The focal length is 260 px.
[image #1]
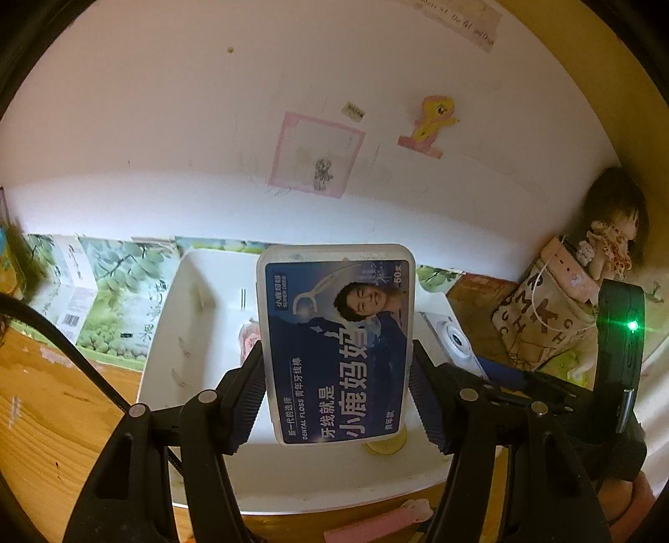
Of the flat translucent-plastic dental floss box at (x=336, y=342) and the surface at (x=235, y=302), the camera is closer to the flat translucent-plastic dental floss box at (x=336, y=342).
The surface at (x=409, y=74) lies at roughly 15.9 cm from the camera.
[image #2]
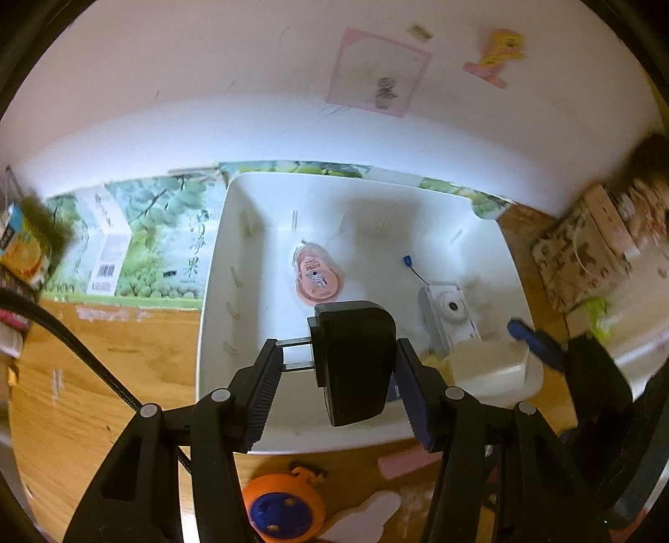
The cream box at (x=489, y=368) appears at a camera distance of 13.9 cm.
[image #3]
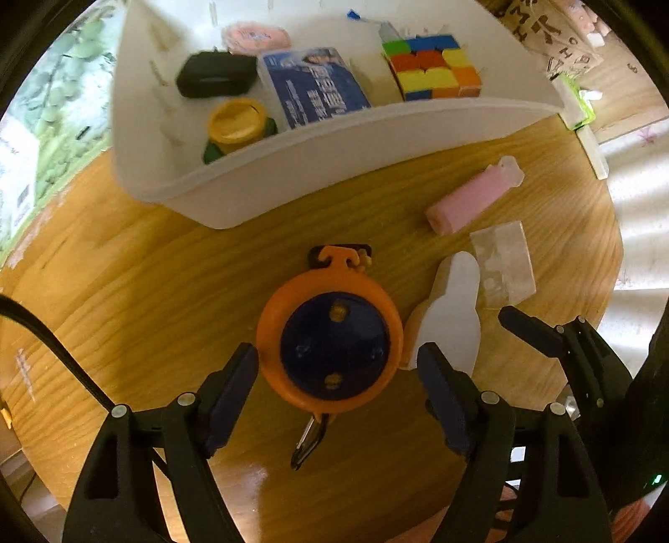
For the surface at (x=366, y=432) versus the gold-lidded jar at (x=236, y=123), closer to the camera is the gold-lidded jar at (x=236, y=123).
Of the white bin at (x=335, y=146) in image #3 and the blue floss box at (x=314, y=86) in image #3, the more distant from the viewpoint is the blue floss box.
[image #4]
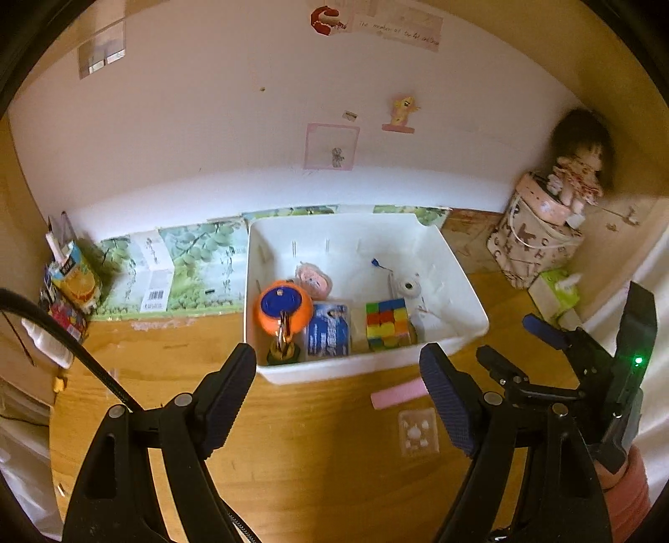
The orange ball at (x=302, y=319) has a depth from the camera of 31.5 cm.
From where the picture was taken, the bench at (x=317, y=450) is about 26.4 cm away.
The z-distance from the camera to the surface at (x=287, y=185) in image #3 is 11.2 cm.
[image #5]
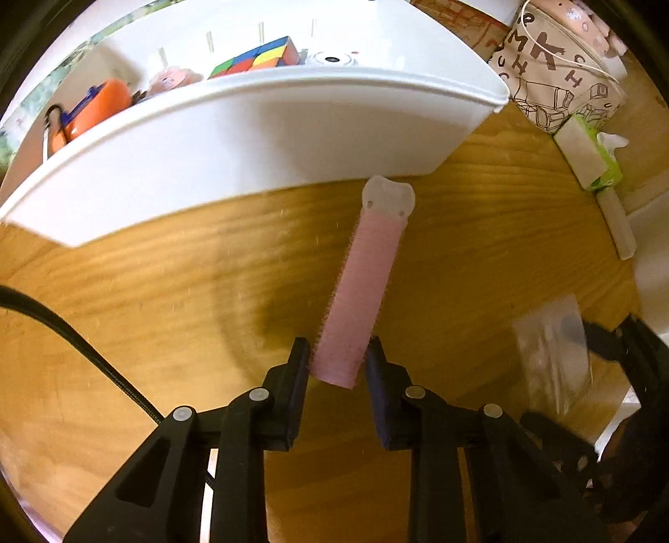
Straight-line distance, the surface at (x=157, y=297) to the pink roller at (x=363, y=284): 11.3 cm.
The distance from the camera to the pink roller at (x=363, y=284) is 10.8 cm.
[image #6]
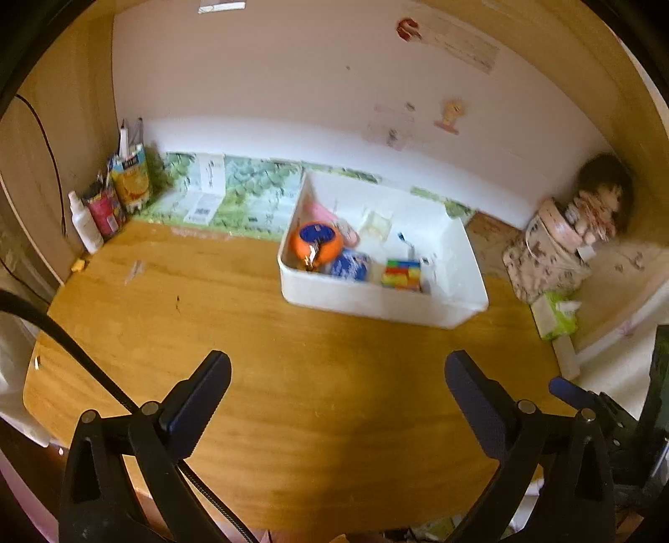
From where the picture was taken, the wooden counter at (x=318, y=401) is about 29.6 cm away.
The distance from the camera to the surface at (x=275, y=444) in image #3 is 14.1 cm.
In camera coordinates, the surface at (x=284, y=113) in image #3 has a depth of 11.8 cm.
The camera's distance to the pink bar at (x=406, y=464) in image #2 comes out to 19.2 cm.
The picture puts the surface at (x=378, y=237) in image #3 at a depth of 16.1 cm.
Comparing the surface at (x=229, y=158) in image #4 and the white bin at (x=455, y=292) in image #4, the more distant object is the white bin at (x=455, y=292) in image #4.
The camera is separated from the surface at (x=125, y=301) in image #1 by 26.0 cm.
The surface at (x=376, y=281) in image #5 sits 10.9 cm from the camera.
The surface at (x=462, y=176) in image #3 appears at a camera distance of 17.9 cm.
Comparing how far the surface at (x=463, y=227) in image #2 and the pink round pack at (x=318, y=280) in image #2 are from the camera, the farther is the surface at (x=463, y=227) in image #2.
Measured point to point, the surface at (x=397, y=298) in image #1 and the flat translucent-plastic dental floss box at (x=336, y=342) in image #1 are 2.8 cm apart.
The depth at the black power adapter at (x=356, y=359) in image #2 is 10.1 cm.
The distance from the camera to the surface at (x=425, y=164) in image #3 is 17.2 cm.
